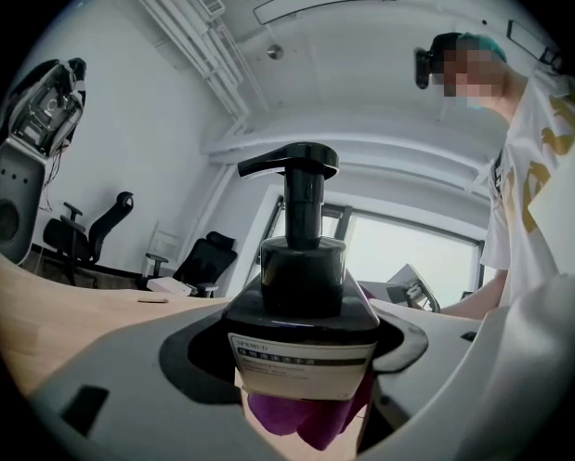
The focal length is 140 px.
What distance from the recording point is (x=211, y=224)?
73.06 inches

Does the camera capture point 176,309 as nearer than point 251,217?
Yes

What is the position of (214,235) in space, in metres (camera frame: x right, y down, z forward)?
(-0.870, 0.059, 1.579)

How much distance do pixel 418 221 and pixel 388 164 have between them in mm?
727

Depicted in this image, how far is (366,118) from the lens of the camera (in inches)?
53.09

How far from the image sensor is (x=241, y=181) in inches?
76.25

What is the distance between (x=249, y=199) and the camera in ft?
5.756

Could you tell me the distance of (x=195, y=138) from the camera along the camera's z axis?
65.27 inches

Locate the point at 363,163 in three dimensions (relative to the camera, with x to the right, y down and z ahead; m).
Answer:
(0.656, -0.592, 1.063)

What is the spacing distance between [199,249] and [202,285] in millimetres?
698

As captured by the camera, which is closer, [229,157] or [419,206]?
[419,206]

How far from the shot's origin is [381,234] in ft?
4.427

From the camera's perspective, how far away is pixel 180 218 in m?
1.787

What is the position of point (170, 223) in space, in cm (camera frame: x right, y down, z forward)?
(-162.7, -9.9, 166.4)

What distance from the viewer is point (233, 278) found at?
1499 millimetres

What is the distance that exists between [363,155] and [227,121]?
2.292 m

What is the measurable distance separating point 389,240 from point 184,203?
8.787ft

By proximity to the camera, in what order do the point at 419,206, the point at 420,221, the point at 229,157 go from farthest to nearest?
1. the point at 229,157
2. the point at 420,221
3. the point at 419,206

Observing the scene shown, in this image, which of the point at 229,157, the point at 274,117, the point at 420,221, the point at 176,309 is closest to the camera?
the point at 176,309

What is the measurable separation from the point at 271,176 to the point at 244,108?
1.195m

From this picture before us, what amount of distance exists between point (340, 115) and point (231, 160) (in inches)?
62.51

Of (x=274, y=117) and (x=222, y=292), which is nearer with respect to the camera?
(x=222, y=292)

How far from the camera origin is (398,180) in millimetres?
1075
